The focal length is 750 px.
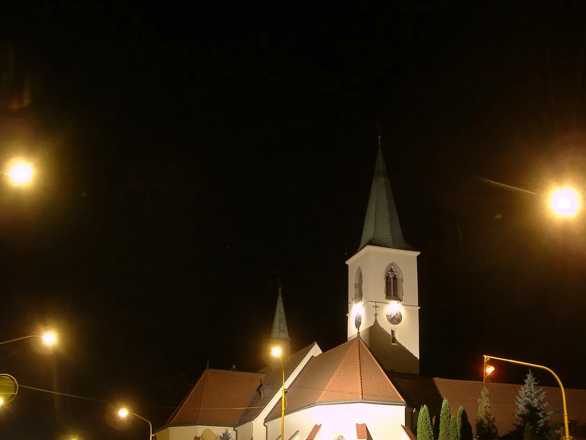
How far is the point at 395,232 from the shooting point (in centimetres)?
5798

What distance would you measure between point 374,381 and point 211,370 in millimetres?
19211

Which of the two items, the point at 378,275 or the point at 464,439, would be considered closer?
the point at 464,439

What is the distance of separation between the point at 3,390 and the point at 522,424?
3009 cm

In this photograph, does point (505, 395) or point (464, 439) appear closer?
point (464, 439)

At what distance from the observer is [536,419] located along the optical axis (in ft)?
137

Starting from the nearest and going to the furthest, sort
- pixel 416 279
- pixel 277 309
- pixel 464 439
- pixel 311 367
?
pixel 464 439
pixel 311 367
pixel 416 279
pixel 277 309

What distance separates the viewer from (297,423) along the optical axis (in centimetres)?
4156

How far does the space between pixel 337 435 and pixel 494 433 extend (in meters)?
8.74

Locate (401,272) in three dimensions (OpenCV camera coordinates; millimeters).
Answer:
(8061, 3901, 55898)

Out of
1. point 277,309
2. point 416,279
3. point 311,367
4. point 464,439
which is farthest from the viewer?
point 277,309

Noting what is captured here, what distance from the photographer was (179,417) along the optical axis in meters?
52.3

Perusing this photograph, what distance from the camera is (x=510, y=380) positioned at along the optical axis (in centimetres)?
6588

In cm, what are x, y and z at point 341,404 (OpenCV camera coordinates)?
(249, 954, 3865)

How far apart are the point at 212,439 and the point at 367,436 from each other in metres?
17.0

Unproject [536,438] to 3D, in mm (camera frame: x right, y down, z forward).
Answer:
(12115, 10865, 37102)

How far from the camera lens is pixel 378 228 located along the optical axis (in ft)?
189

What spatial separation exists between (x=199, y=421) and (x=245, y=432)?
3.68 meters

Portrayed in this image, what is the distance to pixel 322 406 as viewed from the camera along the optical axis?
39.4 meters

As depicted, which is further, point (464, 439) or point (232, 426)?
point (232, 426)

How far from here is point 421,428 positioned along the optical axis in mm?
36711

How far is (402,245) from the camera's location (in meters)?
56.9

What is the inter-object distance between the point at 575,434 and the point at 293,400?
18.7 meters
